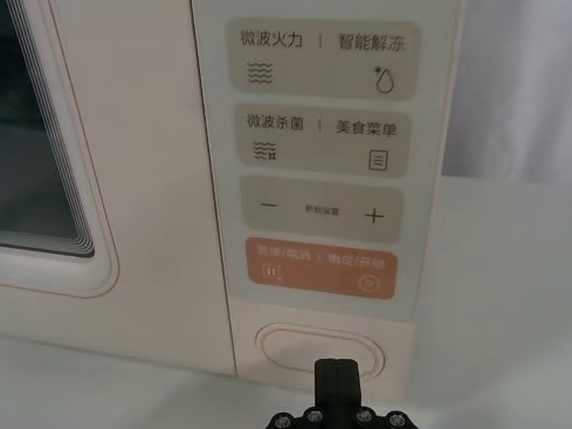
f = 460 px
### Work out how far the orange key located at 319,268 is from the button located at 291,347. Report lengths in m. Just the number.
0.049

### Work out how long the orange key located at 319,268 is. Report lengths in m. Just the number.
0.059

### what is distance of the orange key located at 319,268 to the camera
Report lengths in m. Just the number.
0.180

